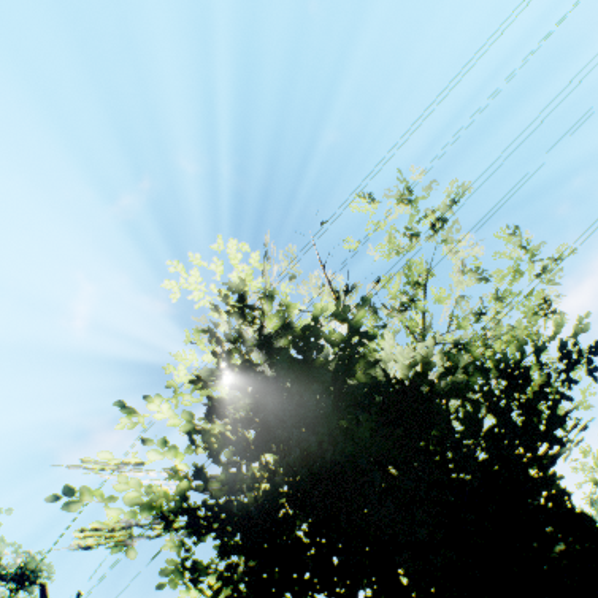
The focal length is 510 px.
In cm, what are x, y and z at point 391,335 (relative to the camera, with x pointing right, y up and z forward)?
(84, -33, 454)

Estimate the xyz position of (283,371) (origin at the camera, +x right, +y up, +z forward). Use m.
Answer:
(-0.12, -0.59, 4.07)

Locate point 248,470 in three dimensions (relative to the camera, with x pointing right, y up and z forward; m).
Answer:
(-0.40, -1.36, 3.95)

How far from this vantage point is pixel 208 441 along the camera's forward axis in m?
3.62

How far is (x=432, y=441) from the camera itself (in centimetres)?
418

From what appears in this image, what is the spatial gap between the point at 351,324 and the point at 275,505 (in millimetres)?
1416

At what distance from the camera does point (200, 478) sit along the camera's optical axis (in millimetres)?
3579

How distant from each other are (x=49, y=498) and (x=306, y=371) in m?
2.07

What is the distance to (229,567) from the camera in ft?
10.8

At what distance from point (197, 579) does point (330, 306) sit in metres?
2.47

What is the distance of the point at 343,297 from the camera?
74.0 ft

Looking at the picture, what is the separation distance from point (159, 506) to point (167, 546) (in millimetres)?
314

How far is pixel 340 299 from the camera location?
2211 cm

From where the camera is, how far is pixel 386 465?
4.07 metres

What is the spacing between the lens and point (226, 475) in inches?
146

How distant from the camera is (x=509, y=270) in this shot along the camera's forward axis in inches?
929
